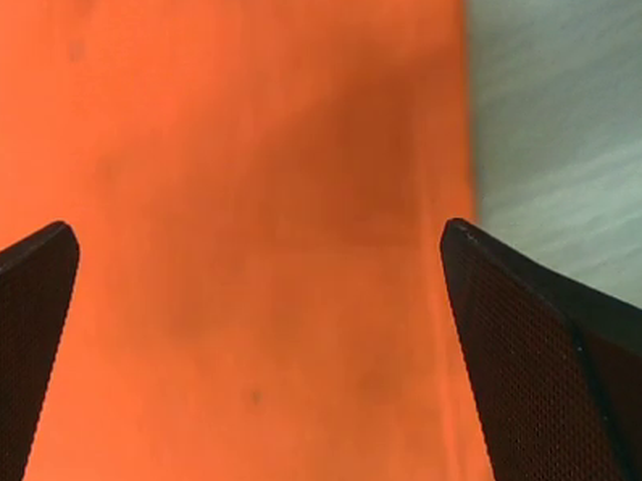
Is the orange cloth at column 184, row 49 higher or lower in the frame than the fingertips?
higher
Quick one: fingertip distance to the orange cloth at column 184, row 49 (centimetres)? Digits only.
12.1
